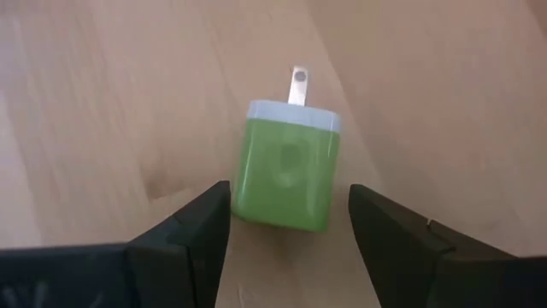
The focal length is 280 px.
Give me the fingertip distance to the green plug.
[A] 12.1 centimetres [B] 3.3 centimetres [C] 6.3 centimetres [D] 23.4 centimetres
-> B
